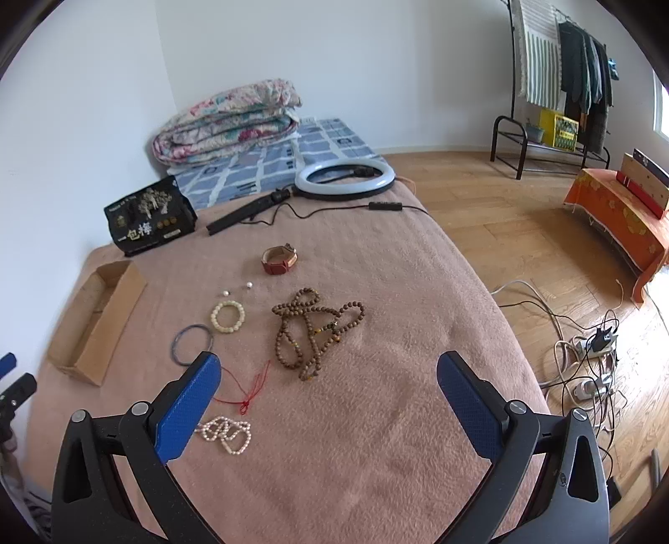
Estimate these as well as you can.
<question>How far is the point at 363,148 from me, looking through this camera in m?</question>
<answer>0.86 m</answer>
<question>How far is the point at 395,357 from me, looking through this camera in m?</question>
<answer>0.28 m</answer>
<question>How far is the point at 502,259 from me, looking through this camera in m?</question>
<answer>0.80 m</answer>
<question>How far is the point at 332,451 from me, looking through this camera in m?</question>
<answer>0.21 m</answer>
<question>How far is the point at 244,86 from me, looking through this camera in m?</question>
<answer>0.89 m</answer>
<question>How far is the point at 378,389 from me, looking through this camera in m?</question>
<answer>0.25 m</answer>
